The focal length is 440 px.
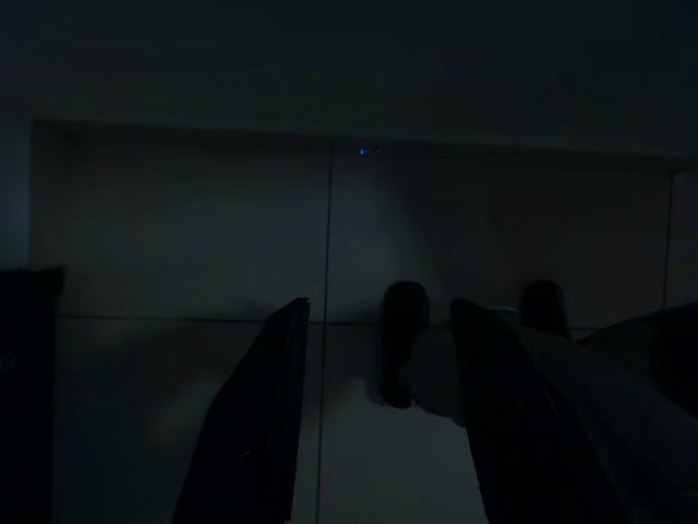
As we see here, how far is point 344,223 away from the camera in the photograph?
0.633m

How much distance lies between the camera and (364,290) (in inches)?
25.04

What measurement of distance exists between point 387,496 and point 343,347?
22.9 cm

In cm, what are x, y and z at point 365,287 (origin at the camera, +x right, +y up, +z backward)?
(2.6, -3.2, -63.6)

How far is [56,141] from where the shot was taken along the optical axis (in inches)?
22.02

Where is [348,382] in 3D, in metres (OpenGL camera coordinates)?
(0.000, -0.169, -0.632)

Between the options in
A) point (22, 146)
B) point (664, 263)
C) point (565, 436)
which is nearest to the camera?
point (565, 436)

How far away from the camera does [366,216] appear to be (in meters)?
0.636

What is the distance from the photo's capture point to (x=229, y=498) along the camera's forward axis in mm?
63

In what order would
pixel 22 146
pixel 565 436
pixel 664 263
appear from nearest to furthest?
pixel 565 436 → pixel 22 146 → pixel 664 263

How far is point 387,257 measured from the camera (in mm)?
639

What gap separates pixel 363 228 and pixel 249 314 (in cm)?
20.4

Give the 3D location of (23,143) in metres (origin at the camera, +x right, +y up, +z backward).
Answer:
(-0.391, 0.147, -0.523)

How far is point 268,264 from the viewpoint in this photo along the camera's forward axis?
0.621 meters

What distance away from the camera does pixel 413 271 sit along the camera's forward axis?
2.107 ft

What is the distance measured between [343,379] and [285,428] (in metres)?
0.571

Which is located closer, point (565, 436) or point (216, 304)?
point (565, 436)

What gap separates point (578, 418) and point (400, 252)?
0.575m

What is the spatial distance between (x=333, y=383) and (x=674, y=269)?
561 mm

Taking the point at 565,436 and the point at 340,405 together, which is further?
the point at 340,405

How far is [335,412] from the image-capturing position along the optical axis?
63.1 cm

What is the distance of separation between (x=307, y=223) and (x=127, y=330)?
29.3 centimetres

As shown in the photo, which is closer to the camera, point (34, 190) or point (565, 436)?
point (565, 436)
